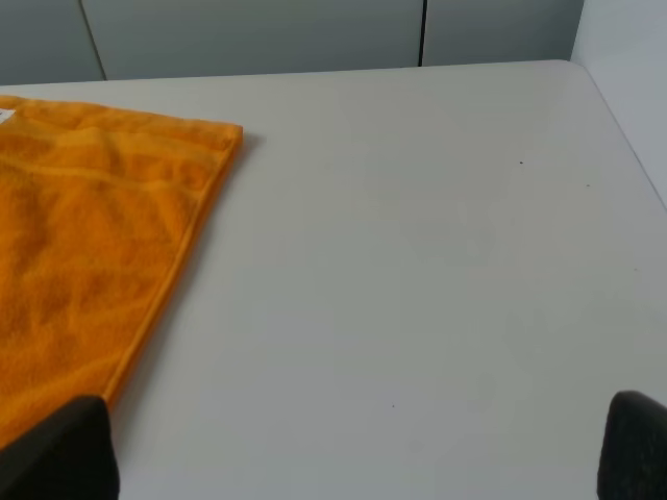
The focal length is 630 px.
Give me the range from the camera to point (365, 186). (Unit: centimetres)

Roughly 53.6 cm

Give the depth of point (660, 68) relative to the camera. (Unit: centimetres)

Roughly 51.9 cm

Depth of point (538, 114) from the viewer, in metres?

Roughly 0.602 m

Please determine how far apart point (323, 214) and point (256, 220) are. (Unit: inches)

Roughly 2.1 in

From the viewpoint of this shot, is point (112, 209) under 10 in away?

No

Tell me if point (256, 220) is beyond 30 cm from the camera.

Yes

